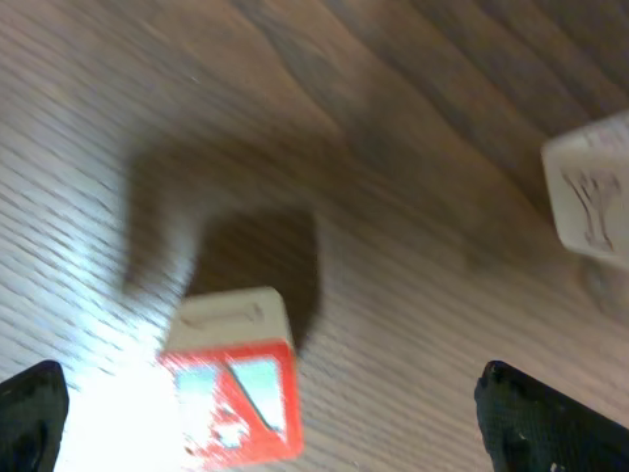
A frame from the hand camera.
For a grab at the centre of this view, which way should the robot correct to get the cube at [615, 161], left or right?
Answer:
right
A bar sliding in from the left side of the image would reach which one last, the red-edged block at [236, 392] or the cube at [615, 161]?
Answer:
the cube
